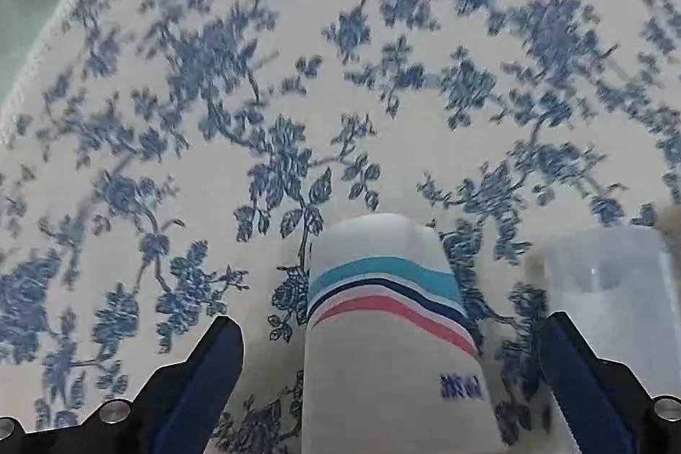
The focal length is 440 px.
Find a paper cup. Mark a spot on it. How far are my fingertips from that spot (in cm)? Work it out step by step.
Where the fingertips would meet: pixel (390, 318), depth ≈ 13.1 cm
Paper cup: pixel (393, 378), depth ≈ 11.9 cm
Ahead = object depth − fingertip depth = 11.9 − 13.1 = -1.2 cm
Right of the fingertips ≈ 0.1 cm
Down from the fingertips ≈ 1.5 cm
Straight-line distance = √(ahead² + right² + down²) = √((-1.2)² + 0.1² + 1.5²) = 1.9 cm
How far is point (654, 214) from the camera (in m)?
0.209
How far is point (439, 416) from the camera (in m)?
0.113
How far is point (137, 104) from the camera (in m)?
0.245
